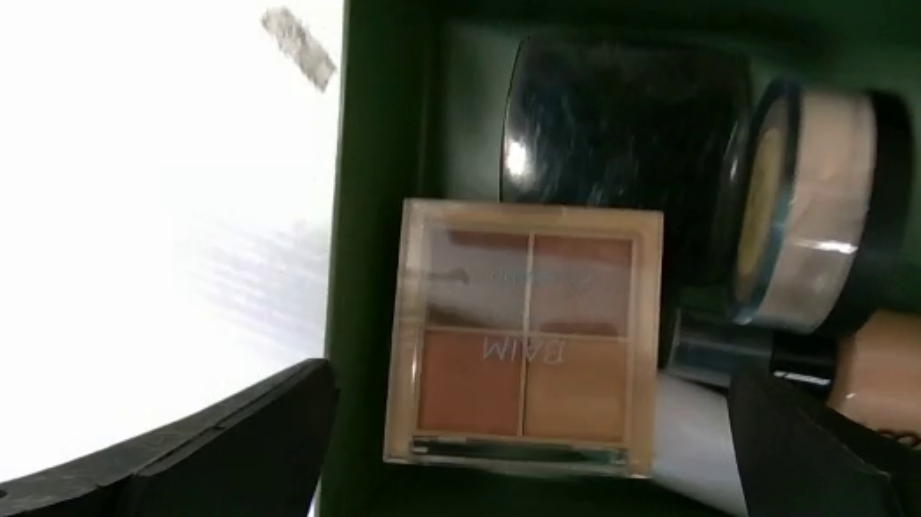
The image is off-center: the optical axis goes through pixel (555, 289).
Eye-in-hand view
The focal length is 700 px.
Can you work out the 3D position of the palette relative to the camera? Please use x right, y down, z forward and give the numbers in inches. (-0.3, 0.1, 6.9)
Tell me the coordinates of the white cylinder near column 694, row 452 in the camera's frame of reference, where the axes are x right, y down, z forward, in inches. (1.5, 1.7, 7.2)
